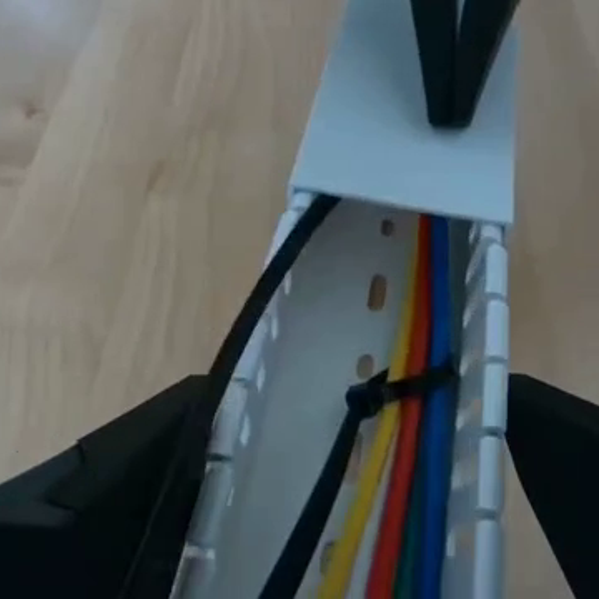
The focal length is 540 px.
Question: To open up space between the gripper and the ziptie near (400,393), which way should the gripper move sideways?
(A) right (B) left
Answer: B

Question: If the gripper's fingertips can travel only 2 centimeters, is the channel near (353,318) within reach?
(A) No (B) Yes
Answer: A

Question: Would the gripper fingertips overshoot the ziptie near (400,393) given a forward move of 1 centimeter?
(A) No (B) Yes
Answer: A

